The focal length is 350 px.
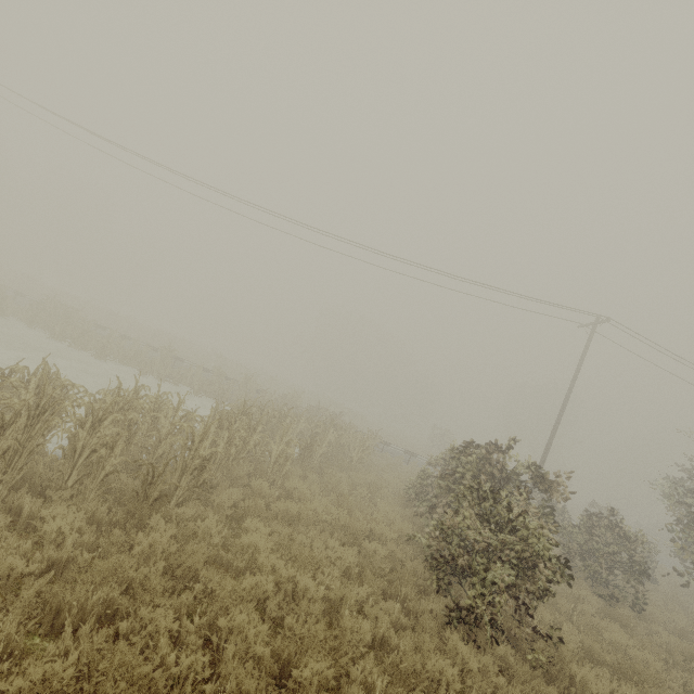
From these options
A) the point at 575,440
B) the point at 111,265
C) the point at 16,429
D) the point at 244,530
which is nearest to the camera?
the point at 16,429

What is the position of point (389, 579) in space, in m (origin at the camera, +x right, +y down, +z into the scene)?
(0.89, 4.85, 7.23)

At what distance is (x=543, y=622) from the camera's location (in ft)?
25.6

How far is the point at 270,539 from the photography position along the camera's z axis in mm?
6496

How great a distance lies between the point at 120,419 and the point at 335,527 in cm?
521

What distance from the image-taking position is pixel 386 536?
917cm

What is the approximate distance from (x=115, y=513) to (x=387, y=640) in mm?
4850

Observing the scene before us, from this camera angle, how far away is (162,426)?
7852 millimetres

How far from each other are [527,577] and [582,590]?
213 inches

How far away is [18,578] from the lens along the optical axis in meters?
4.07

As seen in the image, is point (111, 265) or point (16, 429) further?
point (111, 265)

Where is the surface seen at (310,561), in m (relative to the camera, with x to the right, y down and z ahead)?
(-0.63, 3.72, 6.04)

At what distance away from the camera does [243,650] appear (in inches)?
154

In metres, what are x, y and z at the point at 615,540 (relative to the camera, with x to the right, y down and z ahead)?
(9.67, 6.97, 12.50)

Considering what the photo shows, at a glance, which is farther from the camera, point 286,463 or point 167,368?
point 167,368

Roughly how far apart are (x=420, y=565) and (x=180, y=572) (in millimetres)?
5076

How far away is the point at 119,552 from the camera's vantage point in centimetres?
467

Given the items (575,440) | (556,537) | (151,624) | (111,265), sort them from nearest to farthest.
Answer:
(151,624) < (556,537) < (575,440) < (111,265)

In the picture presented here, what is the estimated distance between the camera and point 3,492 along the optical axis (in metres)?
5.11

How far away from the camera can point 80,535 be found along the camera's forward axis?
4.94 m
